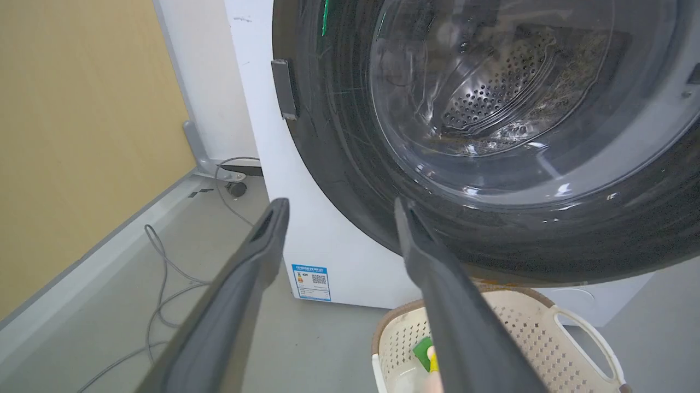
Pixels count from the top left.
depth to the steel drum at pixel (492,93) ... 33.3cm.
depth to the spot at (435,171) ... 37.1cm.
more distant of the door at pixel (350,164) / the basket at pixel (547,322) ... The basket.
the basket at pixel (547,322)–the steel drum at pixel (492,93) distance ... 36.1cm.
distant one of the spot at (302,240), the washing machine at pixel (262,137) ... The spot at (302,240).
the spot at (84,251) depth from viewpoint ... 64.7cm.
